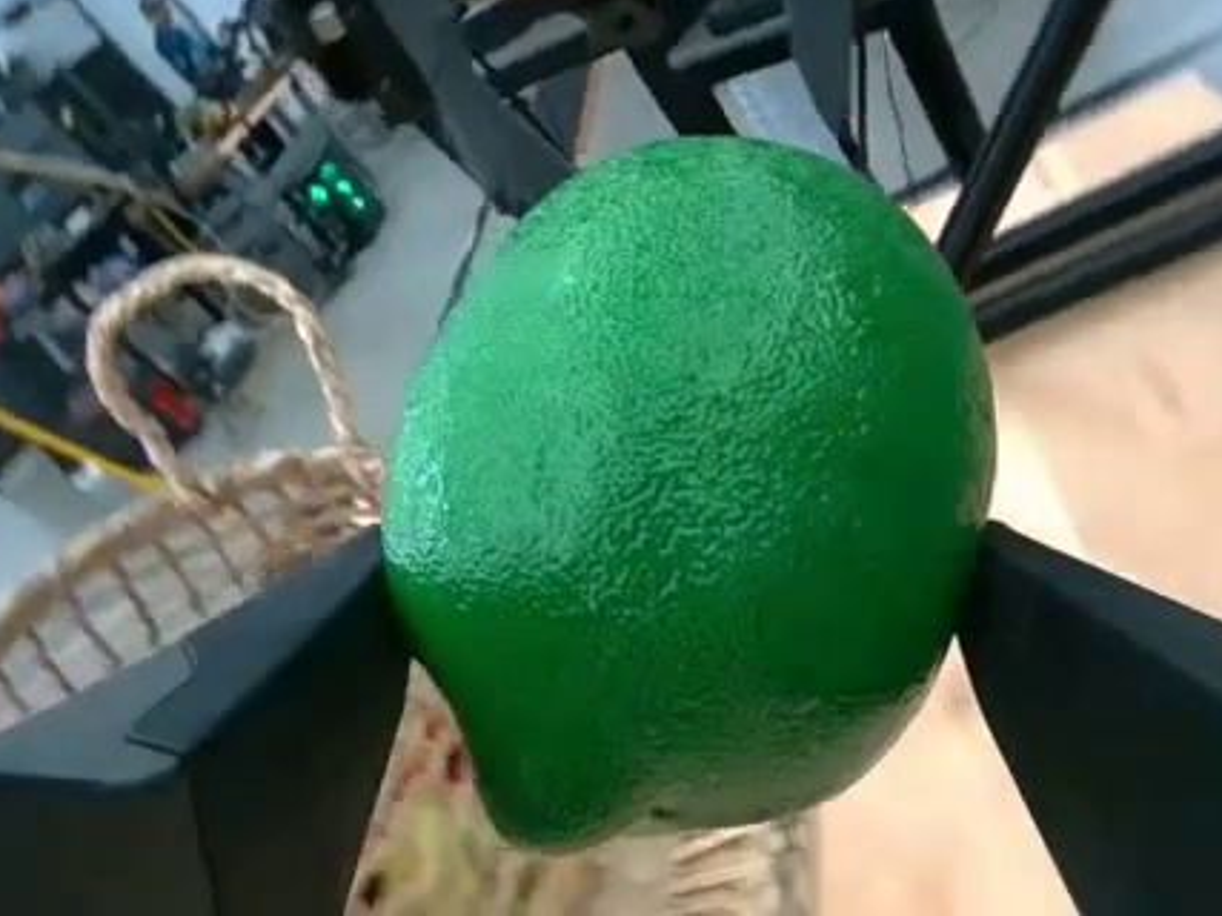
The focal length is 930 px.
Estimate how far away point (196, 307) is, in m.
4.250
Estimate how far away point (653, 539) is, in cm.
8.0
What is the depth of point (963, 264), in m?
0.515
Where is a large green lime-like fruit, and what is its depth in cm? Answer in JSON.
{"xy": [691, 462], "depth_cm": 8.1}
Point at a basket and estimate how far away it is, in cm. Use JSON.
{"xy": [190, 548], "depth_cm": 48.8}
